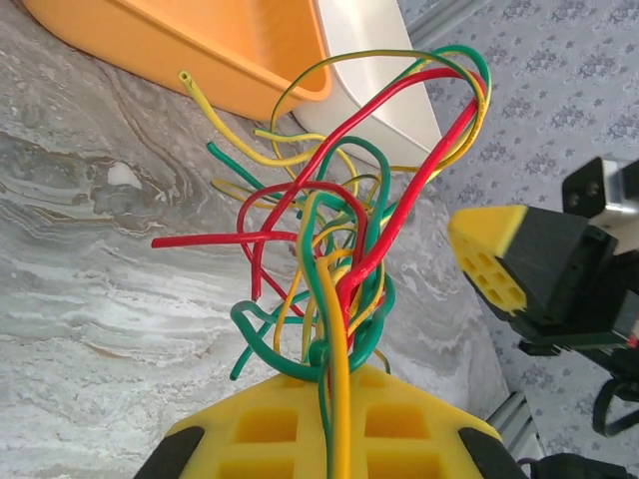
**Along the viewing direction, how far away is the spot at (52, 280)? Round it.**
8 inches

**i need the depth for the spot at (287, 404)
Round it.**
3 inches

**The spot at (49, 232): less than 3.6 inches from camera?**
no

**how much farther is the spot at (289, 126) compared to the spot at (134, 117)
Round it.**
6 inches

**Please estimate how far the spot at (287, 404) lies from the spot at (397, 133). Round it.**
16 inches

